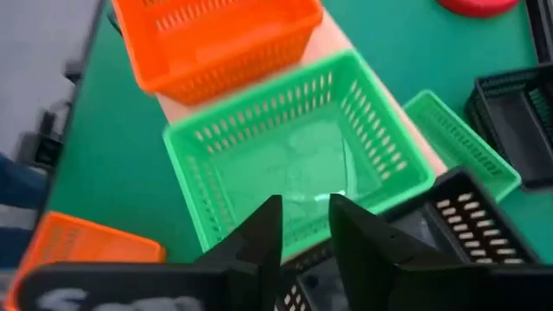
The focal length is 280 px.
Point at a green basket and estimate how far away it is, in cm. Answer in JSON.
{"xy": [304, 139], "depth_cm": 25.3}
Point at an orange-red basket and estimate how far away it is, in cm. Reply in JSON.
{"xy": [206, 44], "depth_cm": 28.8}
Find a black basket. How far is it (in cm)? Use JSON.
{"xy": [510, 104], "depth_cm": 40.0}
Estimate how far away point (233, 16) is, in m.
0.294
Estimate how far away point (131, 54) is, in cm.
21.5
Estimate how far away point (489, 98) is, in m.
0.403
